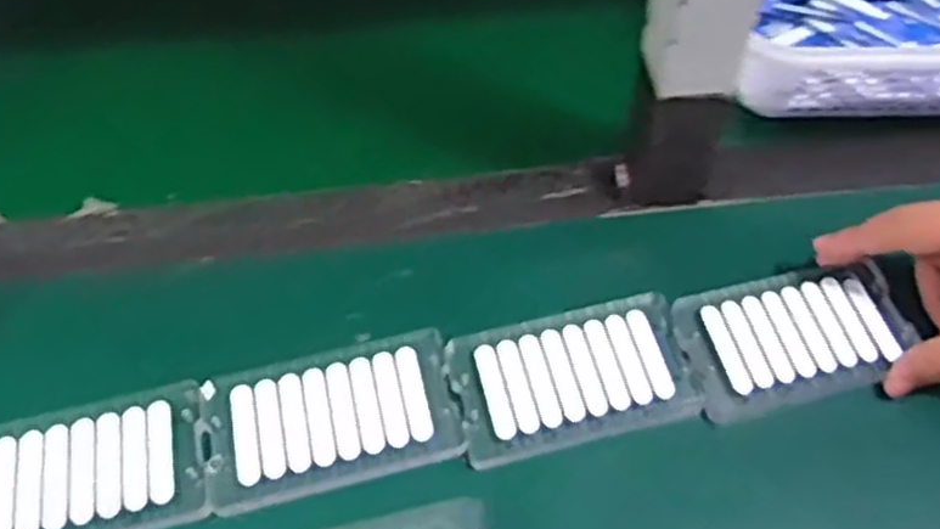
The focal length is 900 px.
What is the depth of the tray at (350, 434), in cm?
44.1
